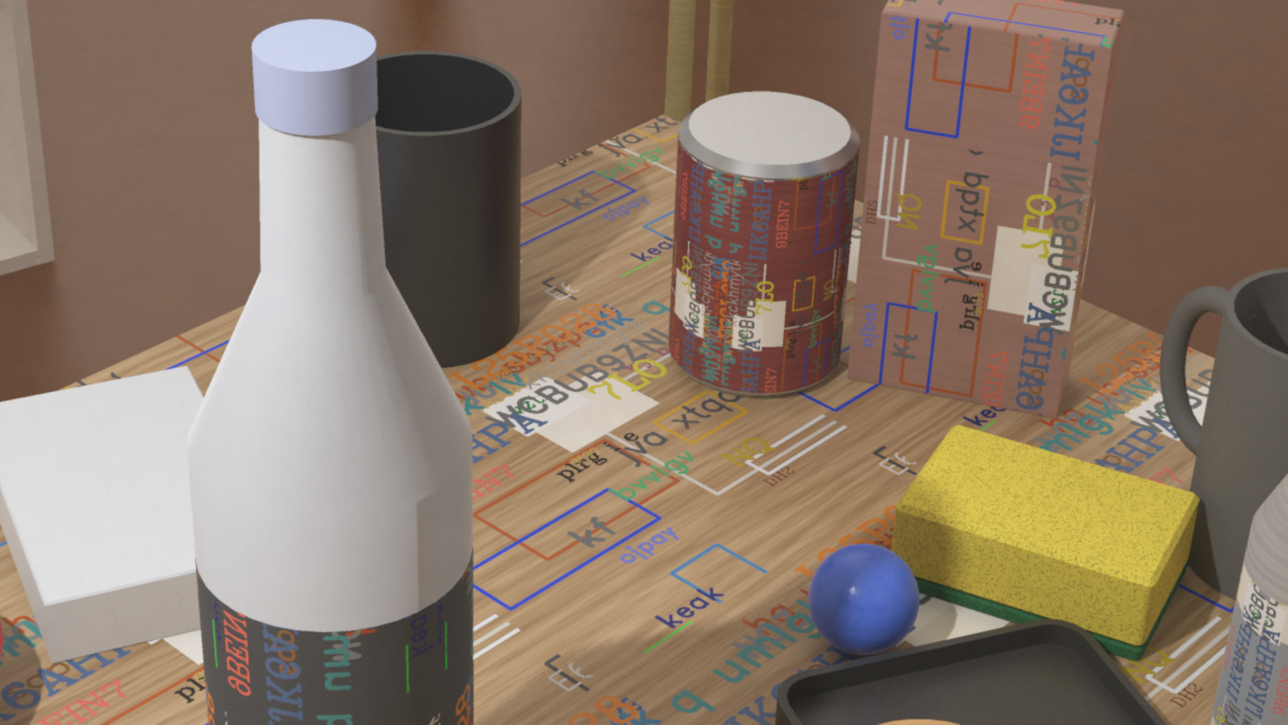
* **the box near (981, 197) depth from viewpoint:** 96.6 centimetres
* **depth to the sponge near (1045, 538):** 87.5 centimetres
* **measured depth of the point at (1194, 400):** 102.4 centimetres
